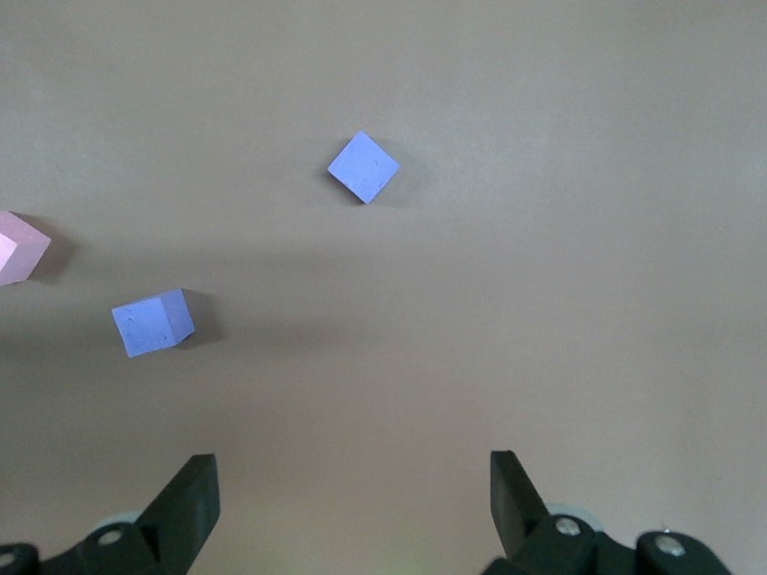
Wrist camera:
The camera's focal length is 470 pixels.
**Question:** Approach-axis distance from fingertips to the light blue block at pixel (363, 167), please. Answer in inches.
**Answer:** 15.2 inches

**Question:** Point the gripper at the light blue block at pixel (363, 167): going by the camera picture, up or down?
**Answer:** up

